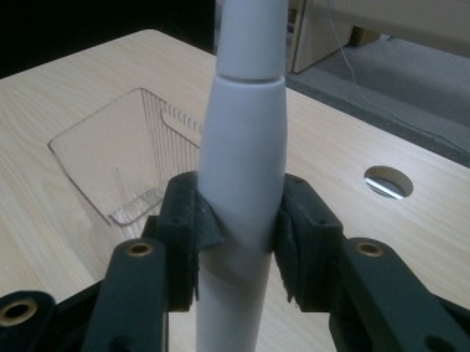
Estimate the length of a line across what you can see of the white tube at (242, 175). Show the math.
True span: about 2.3 cm
Edges: (198, 173), (282, 178)
Span in the image = sqrt((282 - 198)^2 + (178 - 173)^2) = 84 px
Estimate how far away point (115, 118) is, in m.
0.267
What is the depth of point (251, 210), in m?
0.086
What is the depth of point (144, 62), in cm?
54.8
